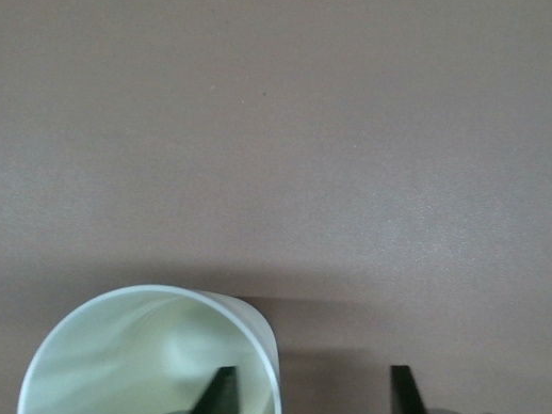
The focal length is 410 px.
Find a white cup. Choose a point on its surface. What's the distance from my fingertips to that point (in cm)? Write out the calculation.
Where the fingertips would meet: at (305, 384), depth ≈ 16.4 cm
White cup: at (132, 357), depth ≈ 17.2 cm
Ahead = object depth − fingertip depth = 17.2 − 16.4 = 0.8 cm
Right of the fingertips ≈ -7.3 cm
Down from the fingertips ≈ -0.8 cm
Straight-line distance = √(ahead² + right² + down²) = √(0.8² + (-7.3)² + (-0.8)²) = 7.4 cm
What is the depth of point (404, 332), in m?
0.202
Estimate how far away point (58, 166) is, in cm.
20.1
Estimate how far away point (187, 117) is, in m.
0.205
